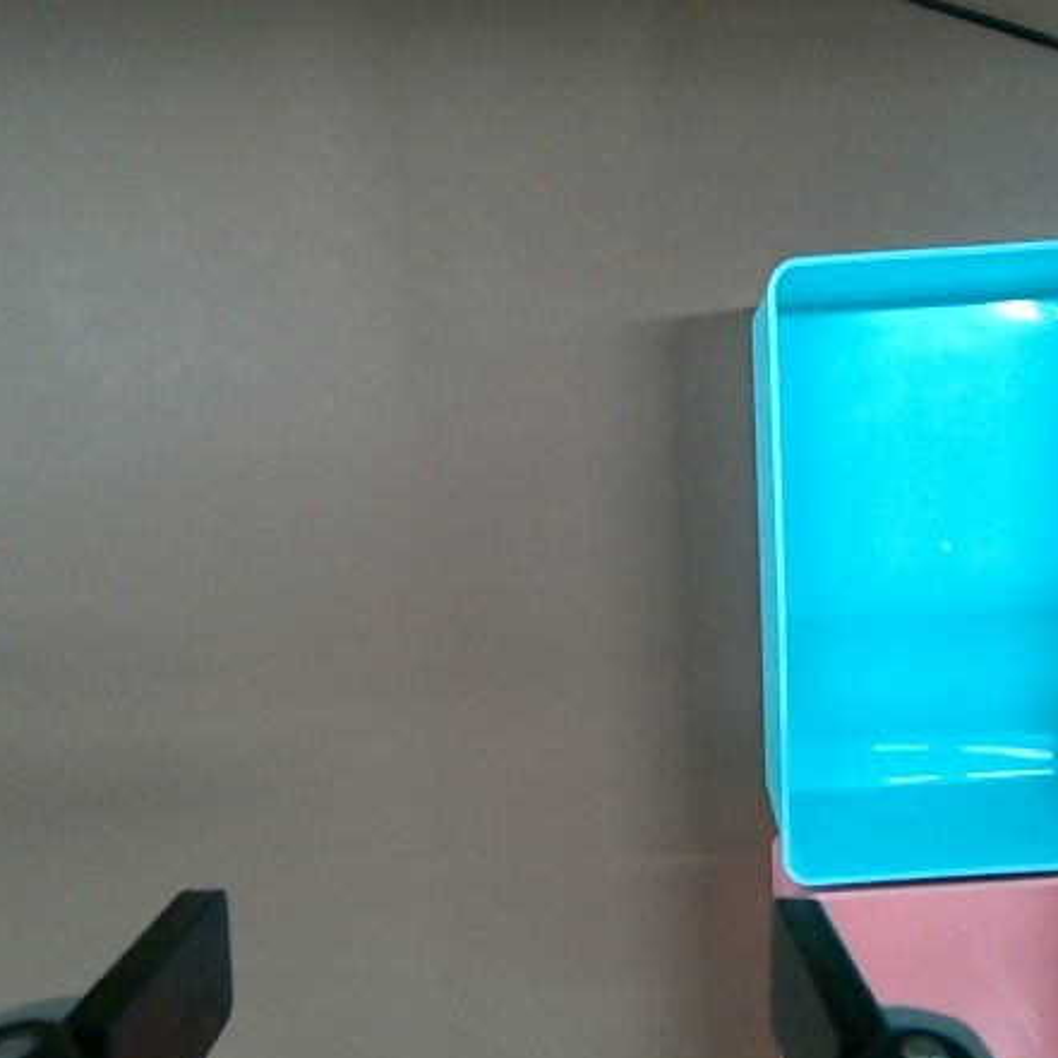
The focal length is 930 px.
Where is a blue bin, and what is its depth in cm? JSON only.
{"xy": [1013, 433], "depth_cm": 54.2}
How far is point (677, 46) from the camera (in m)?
0.51
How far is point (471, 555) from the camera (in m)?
0.56
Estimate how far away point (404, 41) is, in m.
0.51
